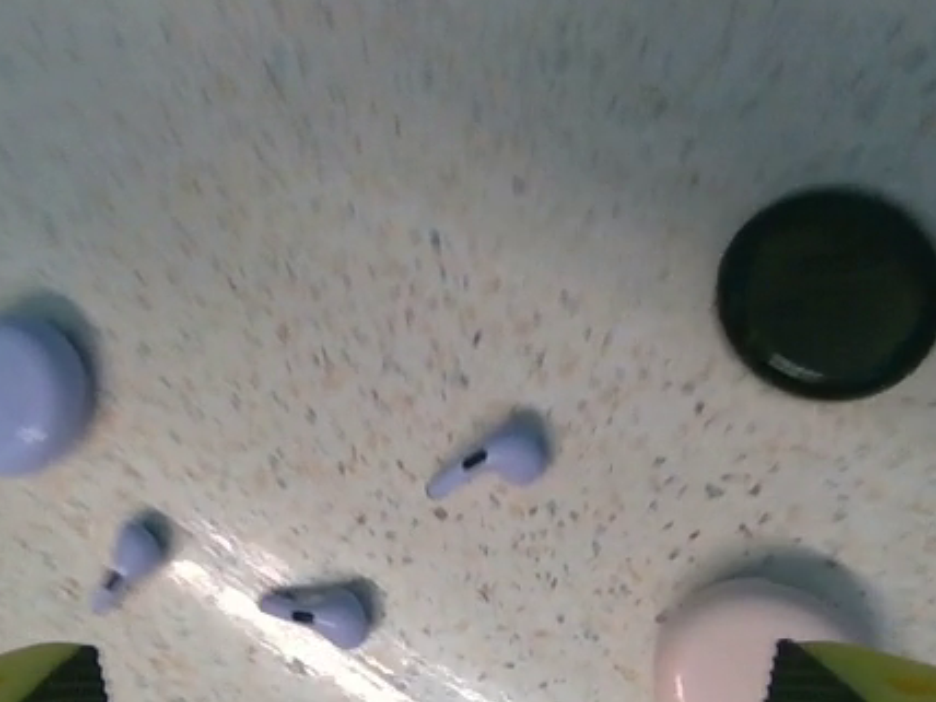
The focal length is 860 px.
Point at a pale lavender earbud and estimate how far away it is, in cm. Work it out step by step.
Location: (141, 550)
Opposite edges: (116, 607), (154, 516)
Size in the image = sqrt((154 - 116)^2 + (607 - 516)^2) = 99 px
Actual size ≈ 2.9 cm
Distance = focal length * actual size / size in the image = 860 * 2.9 / 99 = 25.2 cm
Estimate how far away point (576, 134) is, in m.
0.22
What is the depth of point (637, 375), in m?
0.22
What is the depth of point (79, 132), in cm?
26.9
